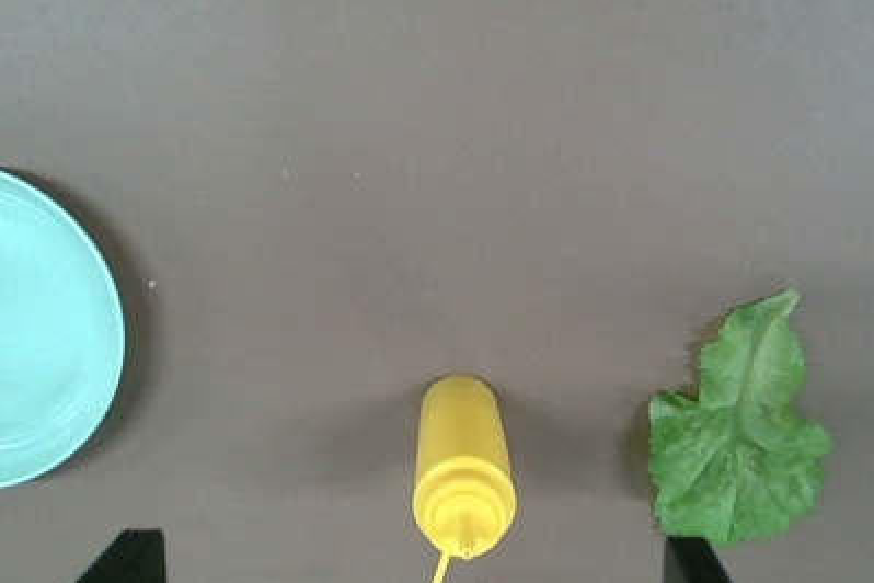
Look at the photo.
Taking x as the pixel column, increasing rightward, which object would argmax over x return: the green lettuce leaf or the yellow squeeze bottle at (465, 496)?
The green lettuce leaf
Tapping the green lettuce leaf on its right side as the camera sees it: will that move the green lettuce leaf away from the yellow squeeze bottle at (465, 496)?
No
